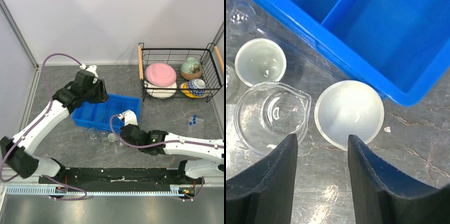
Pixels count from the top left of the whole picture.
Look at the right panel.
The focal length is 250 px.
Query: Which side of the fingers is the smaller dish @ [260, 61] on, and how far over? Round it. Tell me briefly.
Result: That's 6 centimetres left.
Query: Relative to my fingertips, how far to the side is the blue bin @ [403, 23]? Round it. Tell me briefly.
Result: About 8 centimetres right.
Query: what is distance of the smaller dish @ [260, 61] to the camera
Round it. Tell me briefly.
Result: Looks like 25 centimetres.
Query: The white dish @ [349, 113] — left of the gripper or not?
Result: nope
